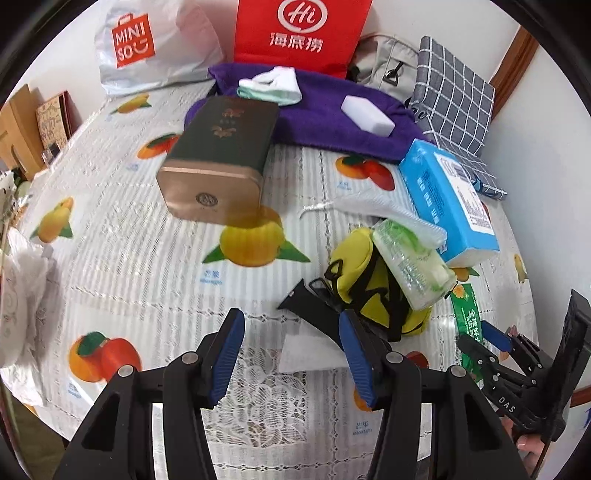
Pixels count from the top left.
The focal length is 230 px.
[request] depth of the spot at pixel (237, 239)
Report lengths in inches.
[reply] 7.4
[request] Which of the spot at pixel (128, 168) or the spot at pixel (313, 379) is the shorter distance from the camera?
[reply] spot at pixel (313, 379)
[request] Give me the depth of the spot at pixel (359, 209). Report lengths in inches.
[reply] 9.0
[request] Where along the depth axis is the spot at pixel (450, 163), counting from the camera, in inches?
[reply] 8.8
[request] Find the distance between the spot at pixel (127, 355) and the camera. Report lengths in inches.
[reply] 5.0
